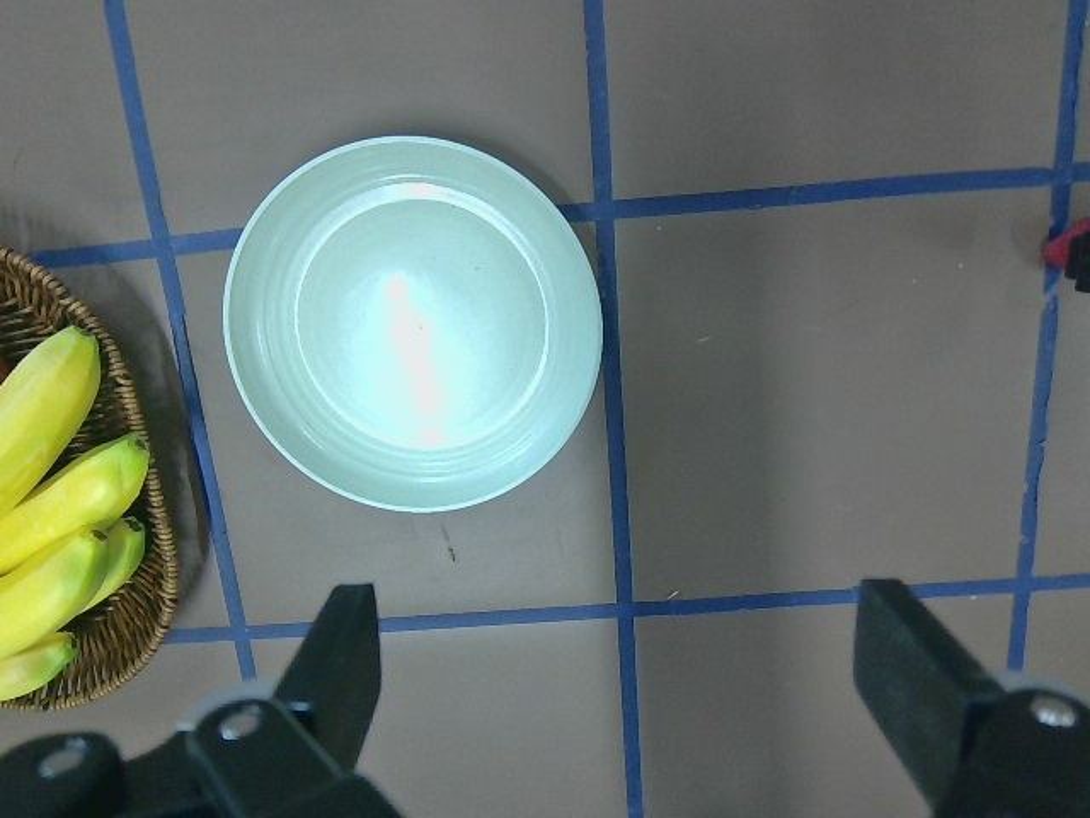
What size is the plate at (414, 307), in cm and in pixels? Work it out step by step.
True span ≈ 19.3 cm
Edges: (223, 323), (600, 323)
Apparent span = 600 − 223 = 377 px
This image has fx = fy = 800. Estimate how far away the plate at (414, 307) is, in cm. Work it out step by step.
Distance = focal length × true span ÷ apparent span = 800 × 19.3 ÷ 377 = 41.0 cm
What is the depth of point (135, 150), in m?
0.41
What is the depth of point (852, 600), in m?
0.48
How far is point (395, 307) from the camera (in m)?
0.42
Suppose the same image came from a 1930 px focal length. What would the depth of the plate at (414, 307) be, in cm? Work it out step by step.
Distance = focal length × true span ÷ apparent span = 1930 × 19.3 ÷ 377 = 98.8 cm
